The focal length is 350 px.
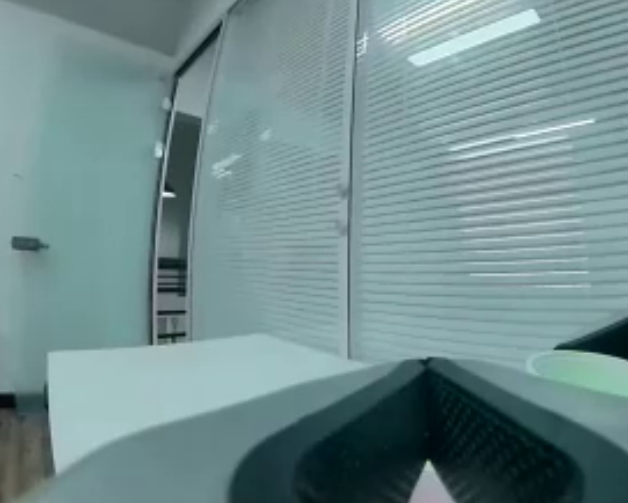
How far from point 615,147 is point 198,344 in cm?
113.6

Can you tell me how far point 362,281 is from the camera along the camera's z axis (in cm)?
86.3

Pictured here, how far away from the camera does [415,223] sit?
74.4 cm

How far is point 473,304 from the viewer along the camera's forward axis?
63.2 centimetres

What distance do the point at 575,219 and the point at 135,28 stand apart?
3.22 m

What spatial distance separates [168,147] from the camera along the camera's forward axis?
2.65 m

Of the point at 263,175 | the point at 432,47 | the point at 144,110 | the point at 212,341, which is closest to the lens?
the point at 432,47

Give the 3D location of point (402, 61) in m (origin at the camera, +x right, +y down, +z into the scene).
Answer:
(0.206, -0.486, 0.782)

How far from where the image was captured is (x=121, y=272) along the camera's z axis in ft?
8.17

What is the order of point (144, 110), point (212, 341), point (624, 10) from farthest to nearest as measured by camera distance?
point (144, 110) > point (212, 341) > point (624, 10)

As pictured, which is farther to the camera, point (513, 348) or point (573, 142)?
point (513, 348)

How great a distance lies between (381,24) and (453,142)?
46.5 centimetres

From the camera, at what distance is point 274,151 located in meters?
1.23

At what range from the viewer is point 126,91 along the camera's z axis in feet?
8.03

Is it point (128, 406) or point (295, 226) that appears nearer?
point (128, 406)

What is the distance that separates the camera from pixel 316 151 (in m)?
1.02

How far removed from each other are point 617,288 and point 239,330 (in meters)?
1.22

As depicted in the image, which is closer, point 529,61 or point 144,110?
point 529,61

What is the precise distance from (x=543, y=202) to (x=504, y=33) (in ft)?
1.26

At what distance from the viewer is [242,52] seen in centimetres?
159.0

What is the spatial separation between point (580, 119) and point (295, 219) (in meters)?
0.83

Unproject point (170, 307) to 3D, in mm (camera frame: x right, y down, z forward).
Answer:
(-1083, 425, 2697)

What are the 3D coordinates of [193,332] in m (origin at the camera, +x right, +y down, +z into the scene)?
(-0.592, 0.397, 1.755)
